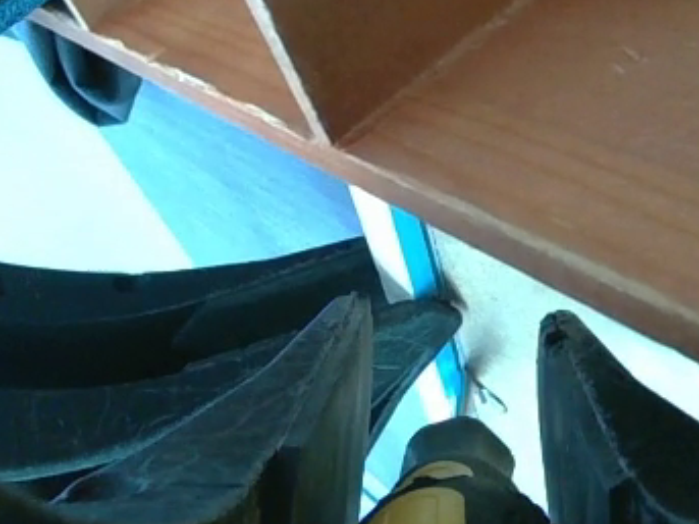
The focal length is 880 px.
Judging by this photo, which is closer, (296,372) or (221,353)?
(296,372)

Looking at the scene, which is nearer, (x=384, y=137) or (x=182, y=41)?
(x=384, y=137)

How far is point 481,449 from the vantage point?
0.398ft

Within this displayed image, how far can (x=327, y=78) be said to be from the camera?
10.0 cm

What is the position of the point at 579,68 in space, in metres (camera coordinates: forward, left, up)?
(0.096, -0.026, 0.022)

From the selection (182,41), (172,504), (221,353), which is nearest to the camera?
(172,504)

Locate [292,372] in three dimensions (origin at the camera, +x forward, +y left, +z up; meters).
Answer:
(0.110, 0.006, -0.013)

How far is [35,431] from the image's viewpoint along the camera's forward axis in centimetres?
21.1

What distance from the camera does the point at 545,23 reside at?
10.5 cm

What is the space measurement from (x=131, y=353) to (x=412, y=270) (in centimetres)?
8.0

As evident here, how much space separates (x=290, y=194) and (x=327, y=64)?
23.5 cm

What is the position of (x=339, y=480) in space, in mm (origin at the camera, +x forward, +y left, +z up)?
(105, 1, -25)

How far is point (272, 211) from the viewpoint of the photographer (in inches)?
14.84

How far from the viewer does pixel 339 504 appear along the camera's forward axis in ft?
0.339

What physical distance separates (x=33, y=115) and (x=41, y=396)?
1.596ft

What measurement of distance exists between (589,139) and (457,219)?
0.016 m

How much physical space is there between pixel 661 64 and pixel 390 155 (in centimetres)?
3.1

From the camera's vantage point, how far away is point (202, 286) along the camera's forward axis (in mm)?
244

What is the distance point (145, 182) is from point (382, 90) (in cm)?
50.2

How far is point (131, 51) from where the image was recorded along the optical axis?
0.502ft

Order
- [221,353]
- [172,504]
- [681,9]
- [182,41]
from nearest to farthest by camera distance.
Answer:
[172,504] → [681,9] → [182,41] → [221,353]

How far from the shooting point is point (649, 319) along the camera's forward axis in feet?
0.235

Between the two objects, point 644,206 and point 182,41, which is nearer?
point 644,206
